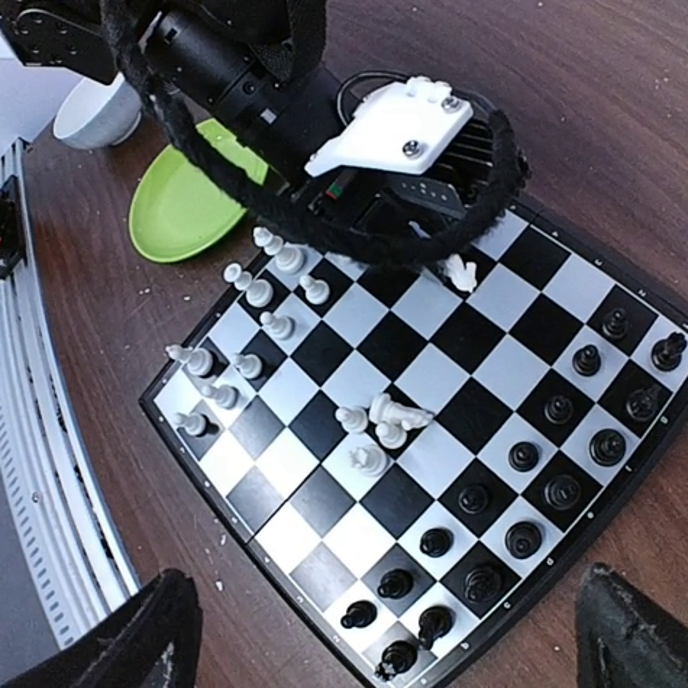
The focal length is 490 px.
- How far in front of the tool tip does the board @ 480,358 sit along the tool axis, ignoring sideways offset?
Options: 7.1 inches | 3.5 inches | 1.7 inches
- 7.1 inches
- to point at the green plate @ 181,213 how must the gripper move in left right and up down
Options: right: 6.9 inches, then down: 1.0 inches | left: 6.9 inches, then down: 1.0 inches | right: 6.9 inches, then up: 1.0 inches | left: 6.9 inches, then up: 1.0 inches
- left: 6.9 inches, then up: 1.0 inches
- What lateral offset separates the white pawn @ 316,288 from the gripper's fingertips?
Options: left: 1.6 inches | right: 1.6 inches
- left: 1.6 inches
- For this image, determine the depth of the white pawn @ 316,288.
Options: 7.1 inches | 12.2 inches
- 12.2 inches
- How far is the green plate @ 181,213 in front of your fingers, counting only the gripper's forward direction?
Options: 13.7 inches | 27.8 inches
- 13.7 inches
- Relative to the TCP, is the board @ 480,358 off to the right?
Options: No | Yes
- Yes
